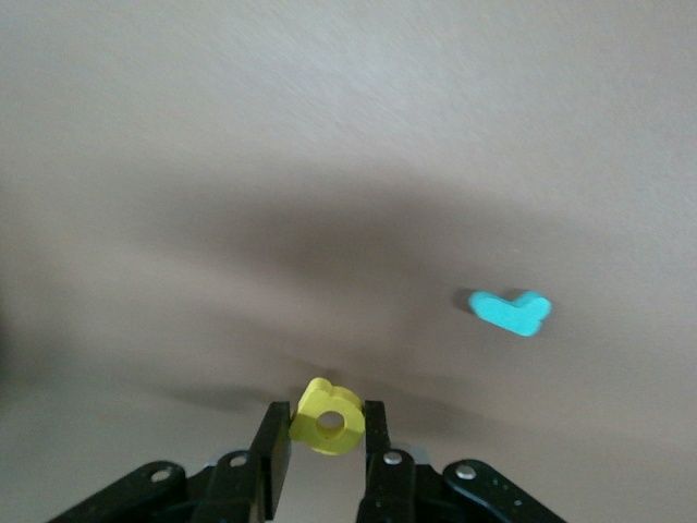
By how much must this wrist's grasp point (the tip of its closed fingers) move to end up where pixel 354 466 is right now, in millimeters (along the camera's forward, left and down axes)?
(19, -11, 25)

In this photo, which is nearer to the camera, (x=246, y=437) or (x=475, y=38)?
(x=475, y=38)

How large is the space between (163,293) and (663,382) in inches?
7.96

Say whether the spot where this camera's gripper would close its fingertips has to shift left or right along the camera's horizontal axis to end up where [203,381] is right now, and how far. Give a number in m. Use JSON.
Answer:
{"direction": "left", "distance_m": 0.051}

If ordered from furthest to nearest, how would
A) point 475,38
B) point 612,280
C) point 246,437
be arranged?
1. point 246,437
2. point 612,280
3. point 475,38

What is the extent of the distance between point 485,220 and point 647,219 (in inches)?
2.31

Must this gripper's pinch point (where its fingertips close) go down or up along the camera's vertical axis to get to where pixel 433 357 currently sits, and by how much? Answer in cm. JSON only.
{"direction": "up", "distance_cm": 2.6}

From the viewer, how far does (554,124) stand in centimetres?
14.3

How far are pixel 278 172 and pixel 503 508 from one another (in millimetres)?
120

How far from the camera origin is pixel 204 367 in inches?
6.73

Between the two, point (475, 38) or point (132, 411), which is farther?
point (132, 411)

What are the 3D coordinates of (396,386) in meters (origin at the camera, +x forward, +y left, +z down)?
(0.171, -0.018, 0.049)

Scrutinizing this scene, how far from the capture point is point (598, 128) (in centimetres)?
14.3

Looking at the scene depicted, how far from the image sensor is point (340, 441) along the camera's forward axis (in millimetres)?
152

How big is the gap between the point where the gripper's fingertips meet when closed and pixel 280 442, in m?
0.027

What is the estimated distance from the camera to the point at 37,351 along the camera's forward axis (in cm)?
17.0

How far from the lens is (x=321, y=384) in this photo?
15.1cm

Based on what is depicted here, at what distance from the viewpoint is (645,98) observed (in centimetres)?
14.0

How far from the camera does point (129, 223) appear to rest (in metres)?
0.155

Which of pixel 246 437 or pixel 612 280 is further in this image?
pixel 246 437

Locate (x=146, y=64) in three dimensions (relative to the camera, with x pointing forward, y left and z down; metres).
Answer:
(0.140, 0.069, -0.068)

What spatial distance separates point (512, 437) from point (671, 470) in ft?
0.234

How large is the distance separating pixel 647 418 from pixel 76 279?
236 mm

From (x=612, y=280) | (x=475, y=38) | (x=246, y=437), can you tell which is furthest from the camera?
(x=246, y=437)

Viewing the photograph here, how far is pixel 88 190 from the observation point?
0.152m

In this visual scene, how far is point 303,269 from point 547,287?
0.303ft

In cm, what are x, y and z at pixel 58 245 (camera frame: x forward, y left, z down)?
(15.8, 11.1, -0.8)
